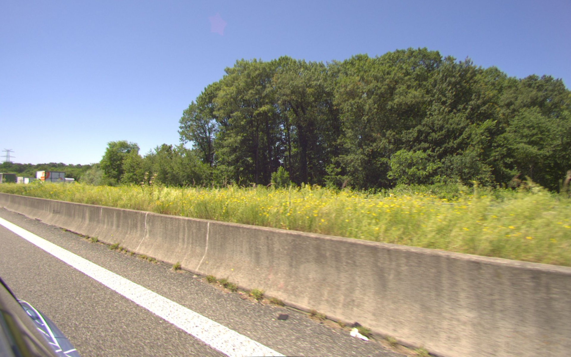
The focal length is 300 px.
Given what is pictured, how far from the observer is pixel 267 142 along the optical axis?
193ft

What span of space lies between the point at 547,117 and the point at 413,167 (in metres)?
17.6

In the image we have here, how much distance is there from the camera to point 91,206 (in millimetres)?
7867

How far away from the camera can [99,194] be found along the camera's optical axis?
1074 centimetres

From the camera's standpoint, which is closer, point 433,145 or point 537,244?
point 537,244

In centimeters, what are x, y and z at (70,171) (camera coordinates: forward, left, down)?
(3739, 2650, -71)

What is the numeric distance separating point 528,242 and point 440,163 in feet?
124

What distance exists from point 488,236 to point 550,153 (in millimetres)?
46094

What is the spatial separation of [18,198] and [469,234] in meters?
18.7

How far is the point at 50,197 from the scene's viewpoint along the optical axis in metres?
11.6

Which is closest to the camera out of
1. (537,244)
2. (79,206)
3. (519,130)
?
(537,244)

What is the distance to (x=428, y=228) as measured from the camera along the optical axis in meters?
3.32

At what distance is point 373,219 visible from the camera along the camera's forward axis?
386 centimetres

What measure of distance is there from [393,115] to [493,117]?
46.9 ft

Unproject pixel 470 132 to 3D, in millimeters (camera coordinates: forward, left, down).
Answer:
(35516, -22689, -5266)

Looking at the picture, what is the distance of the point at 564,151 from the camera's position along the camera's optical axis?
36.2 m

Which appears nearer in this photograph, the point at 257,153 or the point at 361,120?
the point at 361,120

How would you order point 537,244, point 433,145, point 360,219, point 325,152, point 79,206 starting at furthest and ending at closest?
point 325,152
point 433,145
point 79,206
point 360,219
point 537,244

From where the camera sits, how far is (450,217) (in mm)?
3265

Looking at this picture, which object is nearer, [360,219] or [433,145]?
[360,219]

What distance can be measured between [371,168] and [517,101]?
2710 cm

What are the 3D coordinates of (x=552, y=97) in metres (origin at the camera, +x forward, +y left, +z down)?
(55.57, -50.81, -14.60)

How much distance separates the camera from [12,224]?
10.3m
